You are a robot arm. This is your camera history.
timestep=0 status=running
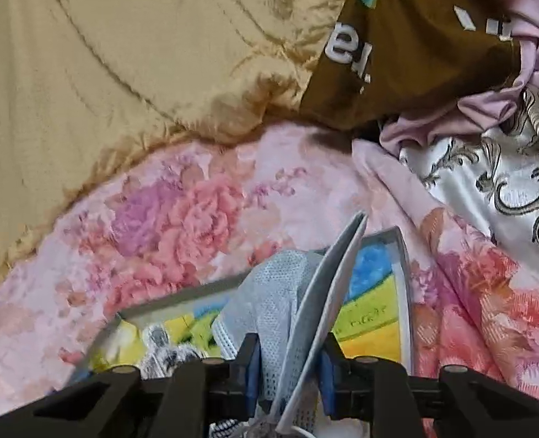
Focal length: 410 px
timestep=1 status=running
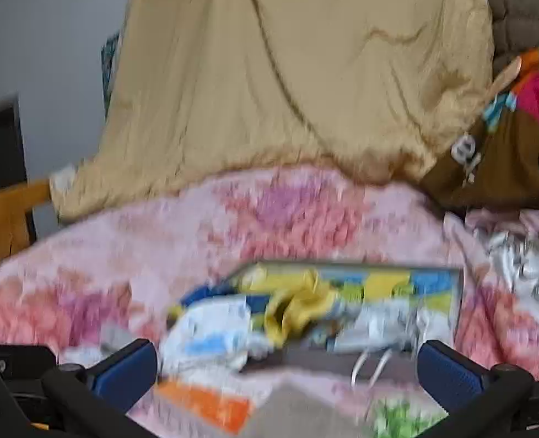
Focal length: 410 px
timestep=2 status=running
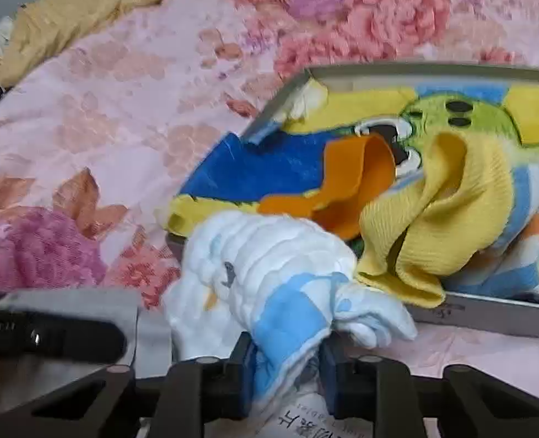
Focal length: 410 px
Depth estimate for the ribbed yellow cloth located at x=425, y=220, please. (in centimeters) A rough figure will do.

14cm.

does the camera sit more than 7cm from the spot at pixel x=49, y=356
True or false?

True.

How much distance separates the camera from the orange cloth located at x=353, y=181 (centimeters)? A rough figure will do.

23cm.

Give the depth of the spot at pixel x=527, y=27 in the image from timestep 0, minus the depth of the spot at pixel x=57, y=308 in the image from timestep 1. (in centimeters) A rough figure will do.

-15cm.

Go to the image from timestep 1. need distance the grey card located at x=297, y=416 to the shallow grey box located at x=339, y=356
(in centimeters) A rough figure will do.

14cm.

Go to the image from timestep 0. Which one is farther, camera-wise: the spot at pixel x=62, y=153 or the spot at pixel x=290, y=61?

The spot at pixel x=62, y=153.

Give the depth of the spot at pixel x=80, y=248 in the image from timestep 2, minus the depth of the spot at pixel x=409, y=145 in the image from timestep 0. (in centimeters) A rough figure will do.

-18cm.

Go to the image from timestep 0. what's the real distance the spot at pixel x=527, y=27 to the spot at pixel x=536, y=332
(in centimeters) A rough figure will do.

31cm.

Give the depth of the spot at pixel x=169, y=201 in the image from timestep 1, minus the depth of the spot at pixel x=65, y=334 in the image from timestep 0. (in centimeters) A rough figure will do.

44cm.

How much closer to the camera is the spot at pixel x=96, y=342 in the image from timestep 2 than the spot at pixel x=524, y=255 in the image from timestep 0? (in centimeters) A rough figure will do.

9cm.

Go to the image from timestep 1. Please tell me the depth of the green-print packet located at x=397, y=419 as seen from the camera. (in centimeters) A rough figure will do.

27cm.

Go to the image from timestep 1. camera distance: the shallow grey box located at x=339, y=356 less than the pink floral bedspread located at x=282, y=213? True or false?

True.

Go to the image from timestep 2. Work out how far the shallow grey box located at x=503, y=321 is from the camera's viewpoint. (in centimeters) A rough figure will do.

16cm.

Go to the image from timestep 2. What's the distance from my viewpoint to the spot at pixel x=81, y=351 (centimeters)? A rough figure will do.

15cm.

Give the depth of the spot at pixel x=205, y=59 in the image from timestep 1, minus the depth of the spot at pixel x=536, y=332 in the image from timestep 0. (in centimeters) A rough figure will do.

93cm.

